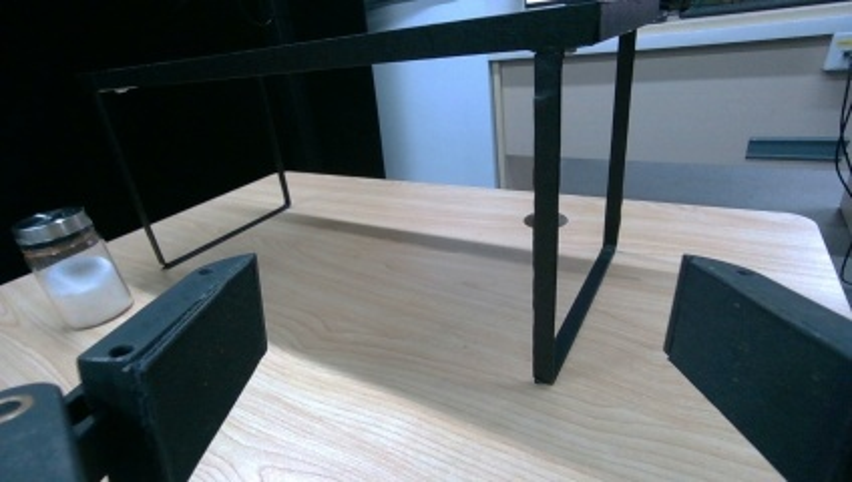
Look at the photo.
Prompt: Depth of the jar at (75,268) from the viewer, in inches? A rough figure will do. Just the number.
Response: 15

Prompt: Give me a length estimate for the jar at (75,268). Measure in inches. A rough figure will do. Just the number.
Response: 4

